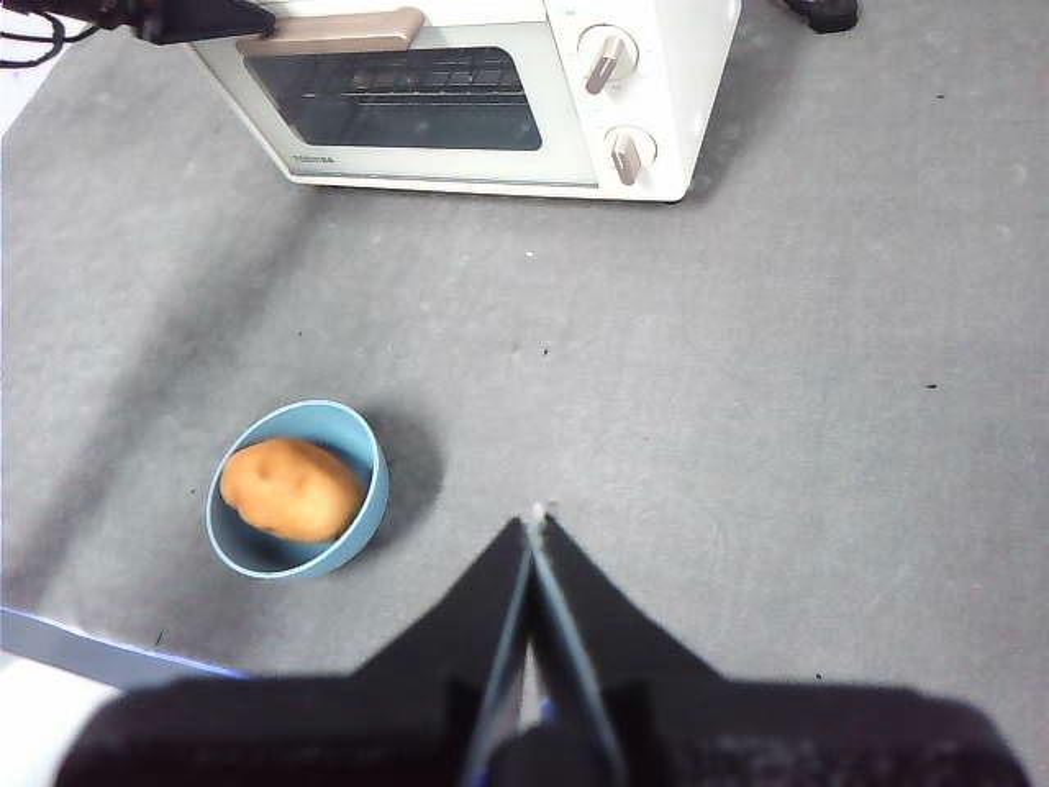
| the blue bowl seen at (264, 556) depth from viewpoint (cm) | 48.1 |
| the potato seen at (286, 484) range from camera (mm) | 461 |
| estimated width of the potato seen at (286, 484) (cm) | 6.1 |
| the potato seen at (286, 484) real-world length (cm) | 8.7 |
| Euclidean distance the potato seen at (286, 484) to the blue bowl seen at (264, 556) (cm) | 5.7 |
